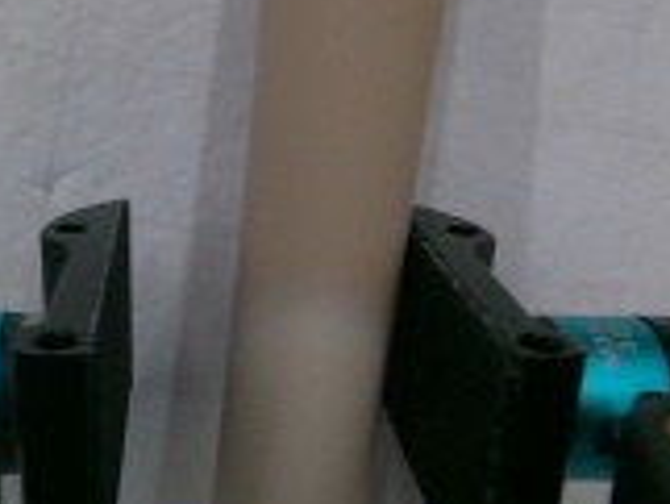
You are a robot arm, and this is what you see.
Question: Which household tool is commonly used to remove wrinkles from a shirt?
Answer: A clothes iron.

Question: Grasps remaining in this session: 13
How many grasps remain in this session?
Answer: There are 13 grasps remaining in this session.

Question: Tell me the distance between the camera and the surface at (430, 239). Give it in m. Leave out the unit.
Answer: 0.089

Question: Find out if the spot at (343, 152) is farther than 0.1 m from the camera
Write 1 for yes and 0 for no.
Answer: 0

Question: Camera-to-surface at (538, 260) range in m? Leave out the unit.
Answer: 0.118

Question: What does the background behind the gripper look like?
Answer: The background is a pale, whitish surface with faint creases and shadows.

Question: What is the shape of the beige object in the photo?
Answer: It is long and narrow, like a rod or a tube.

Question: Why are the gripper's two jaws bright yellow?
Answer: They are black, not yellow.

